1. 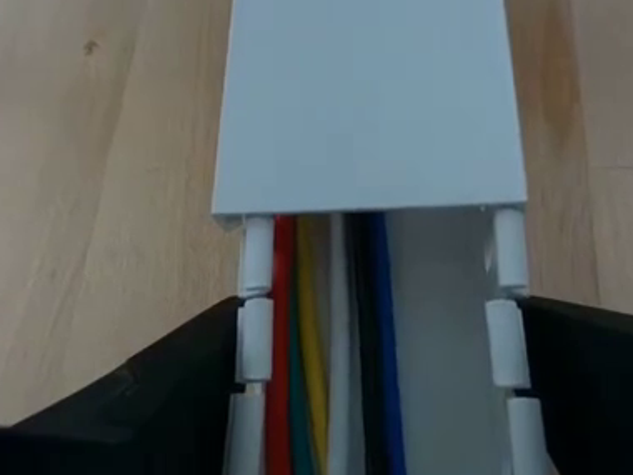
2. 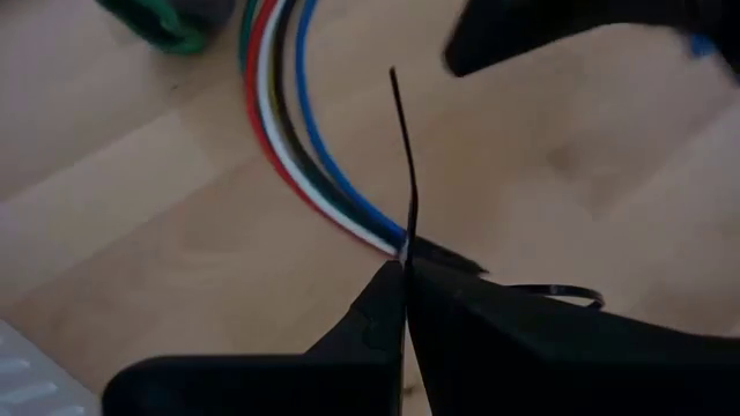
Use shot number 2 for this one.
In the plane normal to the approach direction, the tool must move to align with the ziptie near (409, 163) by 0.009 m to the right and 0.012 m up.
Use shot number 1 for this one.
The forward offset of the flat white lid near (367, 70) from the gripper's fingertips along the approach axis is 0.005 m.
